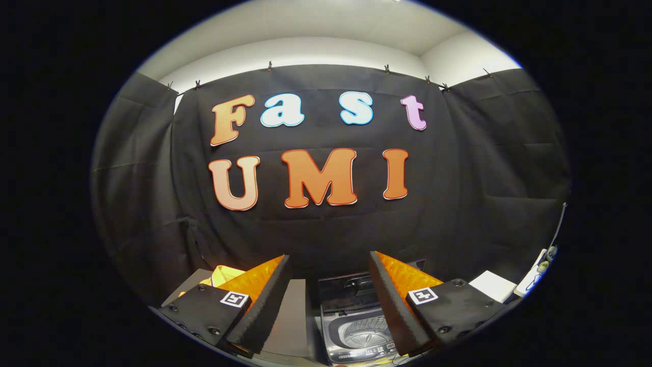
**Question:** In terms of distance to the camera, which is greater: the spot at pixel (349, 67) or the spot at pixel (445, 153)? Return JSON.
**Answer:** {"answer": "spot at pixel (445, 153)"}

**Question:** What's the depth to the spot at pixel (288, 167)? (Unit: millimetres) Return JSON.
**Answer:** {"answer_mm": 794}

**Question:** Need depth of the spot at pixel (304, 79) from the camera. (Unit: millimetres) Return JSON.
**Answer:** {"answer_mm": 782}

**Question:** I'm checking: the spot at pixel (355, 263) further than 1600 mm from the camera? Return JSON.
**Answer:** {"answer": false}

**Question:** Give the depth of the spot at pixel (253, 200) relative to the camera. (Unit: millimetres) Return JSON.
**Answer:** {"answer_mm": 780}

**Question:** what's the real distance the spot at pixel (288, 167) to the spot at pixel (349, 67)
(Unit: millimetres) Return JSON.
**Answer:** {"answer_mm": 904}

